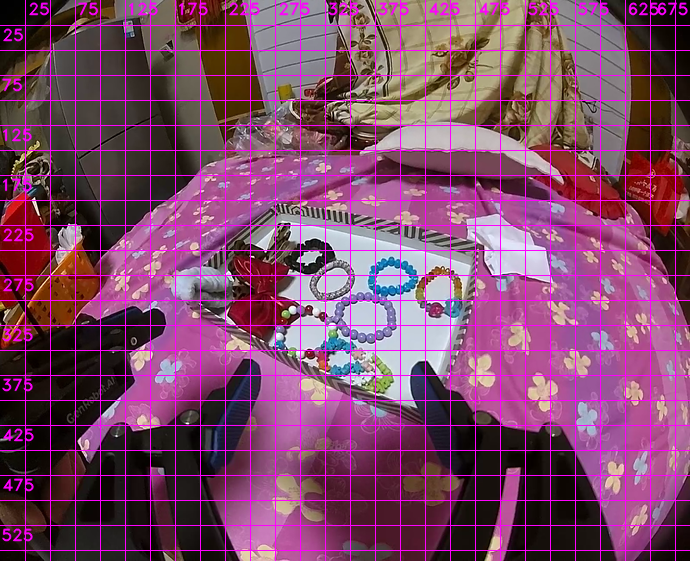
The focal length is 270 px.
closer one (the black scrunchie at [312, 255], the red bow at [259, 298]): red bow
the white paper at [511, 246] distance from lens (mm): 309
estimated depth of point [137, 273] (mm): 400
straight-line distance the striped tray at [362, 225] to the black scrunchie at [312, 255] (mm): 86
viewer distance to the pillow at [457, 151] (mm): 403
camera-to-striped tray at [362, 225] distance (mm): 372
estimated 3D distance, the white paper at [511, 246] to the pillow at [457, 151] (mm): 222
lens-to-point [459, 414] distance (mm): 78
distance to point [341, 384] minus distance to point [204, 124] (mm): -1026
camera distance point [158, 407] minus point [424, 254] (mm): -107
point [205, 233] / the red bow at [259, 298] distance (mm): 245
